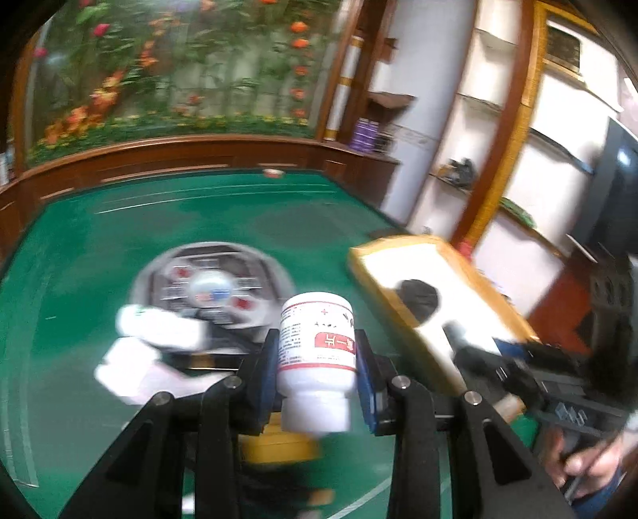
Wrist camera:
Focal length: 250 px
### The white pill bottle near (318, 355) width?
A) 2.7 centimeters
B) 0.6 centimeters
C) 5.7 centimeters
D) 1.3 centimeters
A

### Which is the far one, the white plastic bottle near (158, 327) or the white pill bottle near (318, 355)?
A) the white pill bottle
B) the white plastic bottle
B

